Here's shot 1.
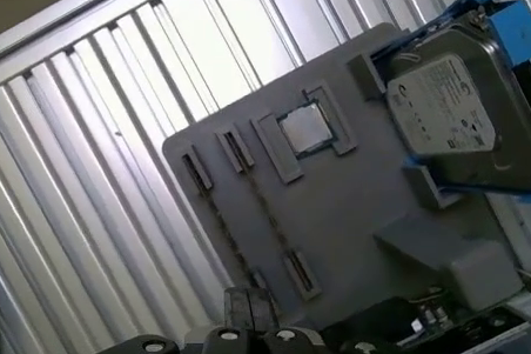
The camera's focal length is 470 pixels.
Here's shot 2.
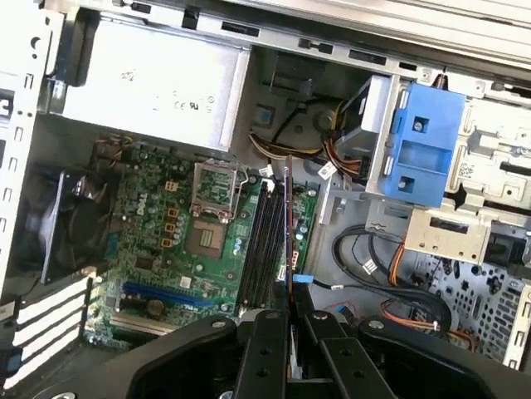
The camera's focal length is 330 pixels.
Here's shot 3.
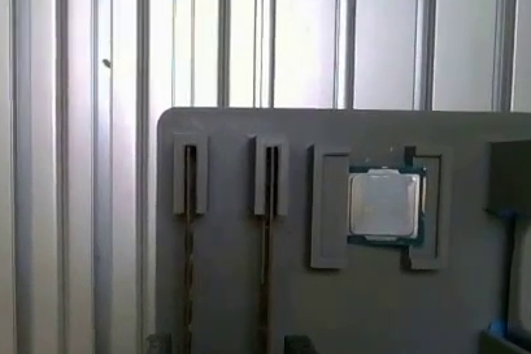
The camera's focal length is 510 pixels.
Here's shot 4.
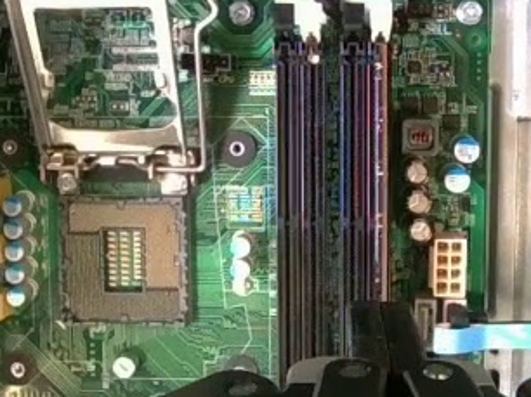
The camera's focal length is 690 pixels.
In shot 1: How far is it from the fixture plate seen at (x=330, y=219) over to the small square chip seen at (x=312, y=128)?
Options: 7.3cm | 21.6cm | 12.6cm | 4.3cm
7.3cm
